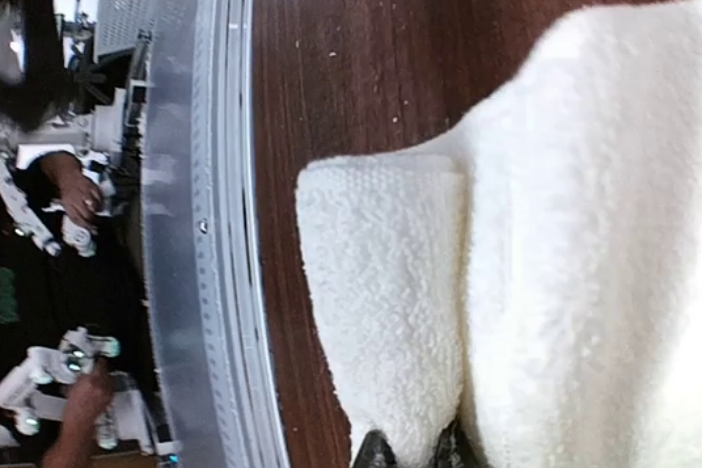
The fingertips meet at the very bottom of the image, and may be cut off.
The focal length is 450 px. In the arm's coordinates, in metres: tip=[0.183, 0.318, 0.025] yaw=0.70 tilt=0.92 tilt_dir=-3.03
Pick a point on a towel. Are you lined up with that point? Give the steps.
Towel: at (582, 273)
Spot straight below the gripper: (468, 425)
Offset right in the picture ≈ 0.040 m
Offset up in the picture ≈ 0.044 m
Picture right, in the arm's axes = (cos(yaw), sin(yaw)) = (cos(0.70), sin(0.70)) = (0.765, 0.644)
Picture up, in the arm's axes = (-sin(yaw), cos(yaw)) = (-0.644, 0.765)
Move = offset right · picture right + offset up · picture up = 0.040 · (0.765, 0.644) + 0.044 · (-0.644, 0.765) = (0.002, 0.059) m
Target = tip + move = (0.183, 0.318) + (0.002, 0.059) = (0.185, 0.377) m
Length of the move = √(0.002² + 0.059²) = 0.059 m
Lined up (within 0.02 m)? 0.059 ≥ 0.02, so no
